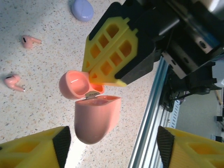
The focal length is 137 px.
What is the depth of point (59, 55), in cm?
26.8
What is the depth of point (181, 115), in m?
0.521
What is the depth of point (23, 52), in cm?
23.2
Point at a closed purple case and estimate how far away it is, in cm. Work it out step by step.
Position in the image: (82, 9)
Endpoints: (71, 11), (93, 11)
Span in the image = 93 - 71 = 22 px
Real span ≈ 4.9 cm
Distance from the camera = focal length × real span / span in the image = 137 × 4.9 / 22 = 30.5 cm
